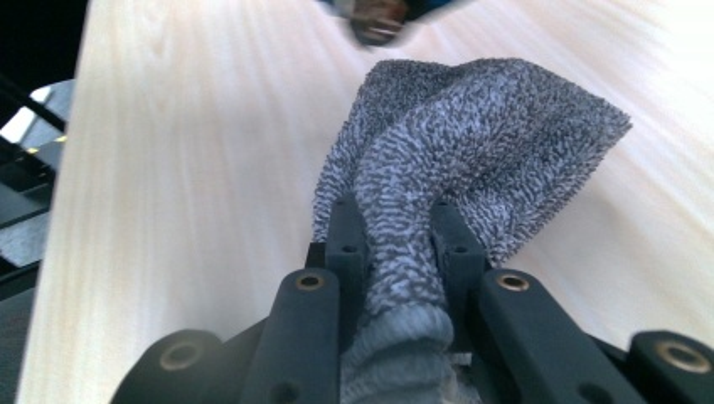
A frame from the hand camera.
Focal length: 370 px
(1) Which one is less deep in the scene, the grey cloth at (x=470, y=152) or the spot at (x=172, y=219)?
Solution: the grey cloth at (x=470, y=152)
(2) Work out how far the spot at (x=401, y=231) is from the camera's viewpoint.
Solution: 8.6 centimetres
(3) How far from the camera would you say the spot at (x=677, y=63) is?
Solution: 19.5 centimetres
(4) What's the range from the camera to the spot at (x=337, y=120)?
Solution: 21.5 centimetres
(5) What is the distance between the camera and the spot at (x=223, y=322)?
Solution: 16.0 centimetres
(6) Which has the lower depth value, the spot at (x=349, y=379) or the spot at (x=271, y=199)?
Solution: the spot at (x=349, y=379)
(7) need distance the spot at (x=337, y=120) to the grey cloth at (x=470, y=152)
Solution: 12.4 centimetres
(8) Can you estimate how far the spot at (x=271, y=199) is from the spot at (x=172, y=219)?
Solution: 5.6 centimetres
